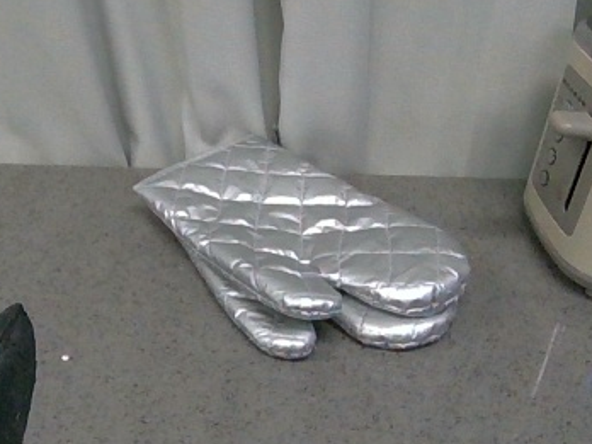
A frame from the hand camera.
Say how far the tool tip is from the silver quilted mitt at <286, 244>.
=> 44.2 centimetres.
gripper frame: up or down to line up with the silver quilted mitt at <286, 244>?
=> Down.
